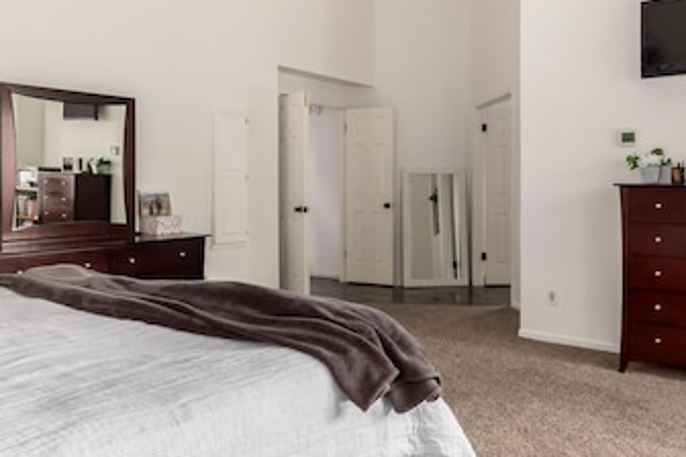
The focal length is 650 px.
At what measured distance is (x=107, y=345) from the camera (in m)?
1.91

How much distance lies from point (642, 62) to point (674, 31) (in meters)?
0.27

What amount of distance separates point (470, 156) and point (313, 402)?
5988mm

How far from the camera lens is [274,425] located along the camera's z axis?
1.56 metres

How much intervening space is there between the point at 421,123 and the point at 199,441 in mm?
6248

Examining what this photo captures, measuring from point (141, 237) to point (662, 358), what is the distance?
12.1ft

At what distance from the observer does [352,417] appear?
176 centimetres

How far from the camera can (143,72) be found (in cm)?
512

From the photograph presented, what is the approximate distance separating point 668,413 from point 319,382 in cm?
238

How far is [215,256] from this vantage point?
5713 mm

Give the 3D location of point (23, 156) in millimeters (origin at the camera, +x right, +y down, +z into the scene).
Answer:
(-2092, -498, 4531)

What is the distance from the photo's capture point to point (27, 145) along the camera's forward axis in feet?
14.9

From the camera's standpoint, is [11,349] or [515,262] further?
[515,262]

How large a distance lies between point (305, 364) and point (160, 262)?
137 inches

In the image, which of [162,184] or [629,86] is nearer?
[629,86]

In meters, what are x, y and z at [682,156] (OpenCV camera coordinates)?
(2.19, -0.47, 3.99)

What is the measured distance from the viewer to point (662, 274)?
3.78 m

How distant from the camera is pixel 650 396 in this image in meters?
3.50

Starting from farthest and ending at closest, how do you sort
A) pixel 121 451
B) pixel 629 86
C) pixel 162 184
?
pixel 162 184, pixel 629 86, pixel 121 451

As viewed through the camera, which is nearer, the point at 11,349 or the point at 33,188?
the point at 11,349

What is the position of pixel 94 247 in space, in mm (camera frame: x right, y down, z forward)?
(-1650, 111, 4628)

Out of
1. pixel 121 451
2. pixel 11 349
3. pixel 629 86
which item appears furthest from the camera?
pixel 629 86

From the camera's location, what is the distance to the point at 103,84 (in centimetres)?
492
